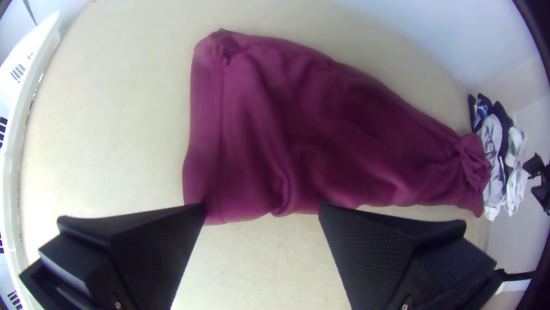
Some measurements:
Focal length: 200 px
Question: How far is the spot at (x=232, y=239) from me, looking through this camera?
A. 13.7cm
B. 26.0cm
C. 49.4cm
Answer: A

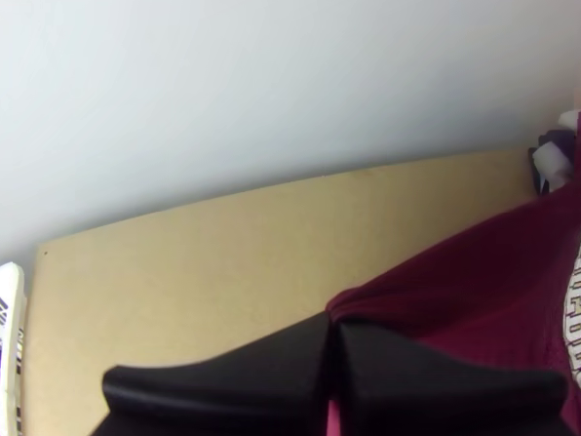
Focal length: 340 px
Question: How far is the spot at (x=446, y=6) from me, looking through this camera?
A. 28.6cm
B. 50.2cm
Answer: B

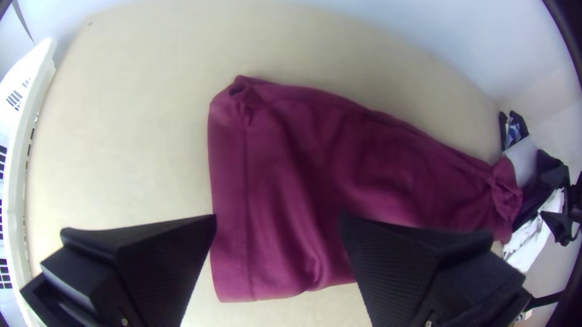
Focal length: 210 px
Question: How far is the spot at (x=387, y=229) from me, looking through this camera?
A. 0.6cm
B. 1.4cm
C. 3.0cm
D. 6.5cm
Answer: D

